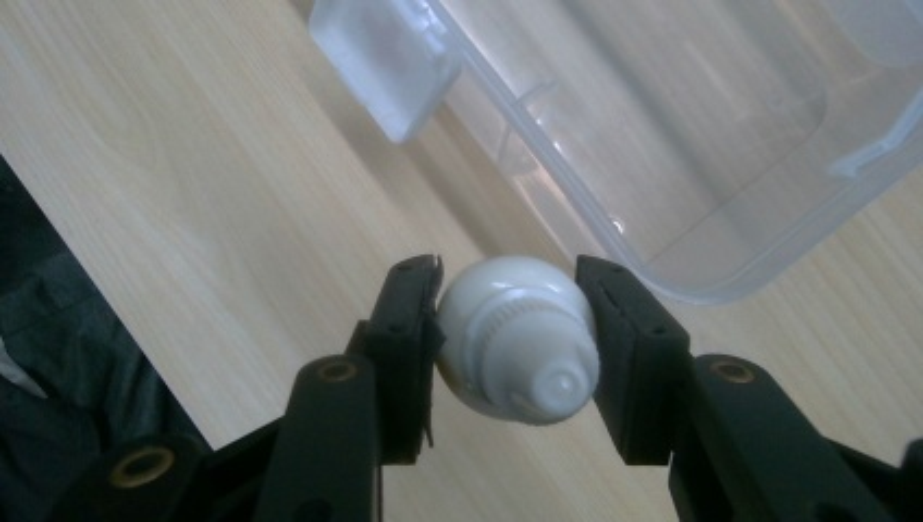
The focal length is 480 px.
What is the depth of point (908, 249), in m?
0.267
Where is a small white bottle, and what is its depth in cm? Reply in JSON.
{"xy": [517, 355], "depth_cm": 7.3}
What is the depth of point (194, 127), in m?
0.260
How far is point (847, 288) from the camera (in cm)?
26.5
